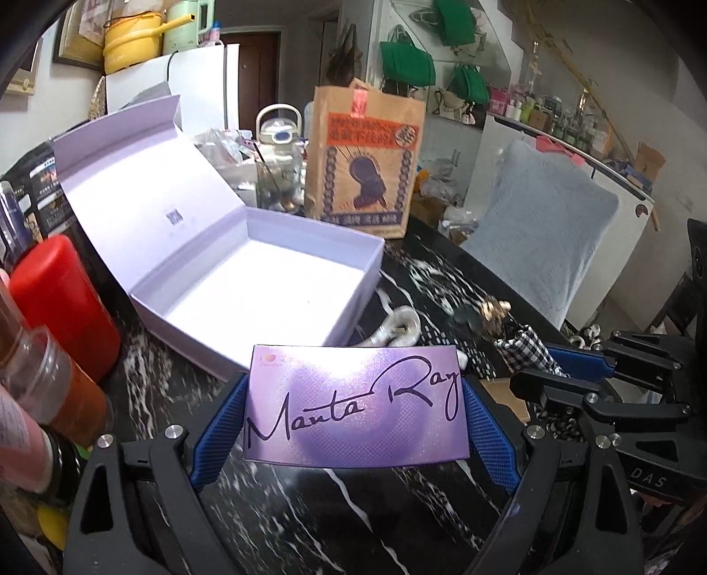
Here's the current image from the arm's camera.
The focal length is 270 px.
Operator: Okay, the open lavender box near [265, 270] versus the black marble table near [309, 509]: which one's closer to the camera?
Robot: The black marble table
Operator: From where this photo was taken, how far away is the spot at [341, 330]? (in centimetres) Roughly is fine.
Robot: 25 cm
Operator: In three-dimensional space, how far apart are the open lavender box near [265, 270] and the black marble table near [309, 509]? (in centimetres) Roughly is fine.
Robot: 29 cm
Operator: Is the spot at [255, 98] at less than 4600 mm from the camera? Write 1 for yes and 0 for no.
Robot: 1
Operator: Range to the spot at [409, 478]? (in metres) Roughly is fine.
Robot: 0.18 m
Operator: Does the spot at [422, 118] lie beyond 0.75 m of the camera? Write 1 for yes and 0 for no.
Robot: 0
